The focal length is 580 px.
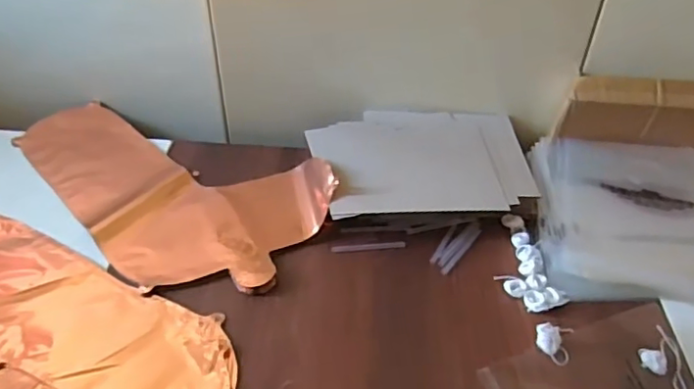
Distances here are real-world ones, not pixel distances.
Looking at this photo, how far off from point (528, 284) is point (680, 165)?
0.292 metres

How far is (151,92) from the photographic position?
109.7 centimetres

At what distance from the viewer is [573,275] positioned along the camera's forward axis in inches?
22.92

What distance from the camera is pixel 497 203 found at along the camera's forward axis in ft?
2.082

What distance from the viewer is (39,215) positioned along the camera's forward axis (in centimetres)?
65.4

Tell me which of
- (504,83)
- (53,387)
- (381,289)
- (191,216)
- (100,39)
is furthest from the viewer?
(100,39)

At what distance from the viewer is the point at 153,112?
1108 mm

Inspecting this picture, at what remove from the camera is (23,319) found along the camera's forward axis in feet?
1.815

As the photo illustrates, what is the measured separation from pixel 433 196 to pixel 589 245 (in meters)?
0.175

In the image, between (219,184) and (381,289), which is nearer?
(381,289)

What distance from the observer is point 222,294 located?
575 mm

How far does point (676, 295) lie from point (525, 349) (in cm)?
18.4

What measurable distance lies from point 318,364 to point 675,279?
1.251 ft

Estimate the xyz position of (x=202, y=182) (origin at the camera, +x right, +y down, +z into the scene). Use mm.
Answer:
(-173, -15, 704)

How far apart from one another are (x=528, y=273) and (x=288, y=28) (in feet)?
1.292

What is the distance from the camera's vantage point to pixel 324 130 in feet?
2.383

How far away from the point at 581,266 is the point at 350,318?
246 millimetres

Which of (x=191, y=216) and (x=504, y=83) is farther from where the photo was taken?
(x=504, y=83)

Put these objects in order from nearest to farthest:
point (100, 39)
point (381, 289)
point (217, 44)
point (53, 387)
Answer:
point (53, 387) → point (381, 289) → point (217, 44) → point (100, 39)

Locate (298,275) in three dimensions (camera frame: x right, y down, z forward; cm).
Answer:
(-4.9, 8.2, 59.0)

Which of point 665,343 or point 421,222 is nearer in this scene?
point 665,343

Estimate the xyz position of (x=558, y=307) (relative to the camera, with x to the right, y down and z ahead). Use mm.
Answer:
(209, 112, 564)

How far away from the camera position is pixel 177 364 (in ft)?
1.684
